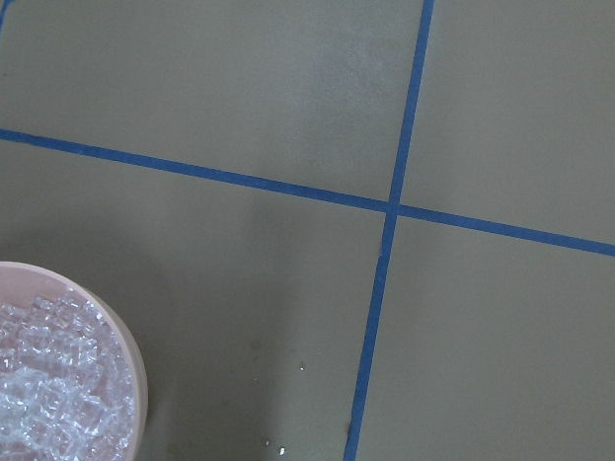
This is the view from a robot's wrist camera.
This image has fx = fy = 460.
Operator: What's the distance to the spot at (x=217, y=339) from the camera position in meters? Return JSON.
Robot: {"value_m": 0.395}
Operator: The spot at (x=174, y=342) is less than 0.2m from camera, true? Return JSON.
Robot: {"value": false}
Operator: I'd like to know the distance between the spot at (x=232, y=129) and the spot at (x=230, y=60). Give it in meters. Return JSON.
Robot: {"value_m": 0.069}
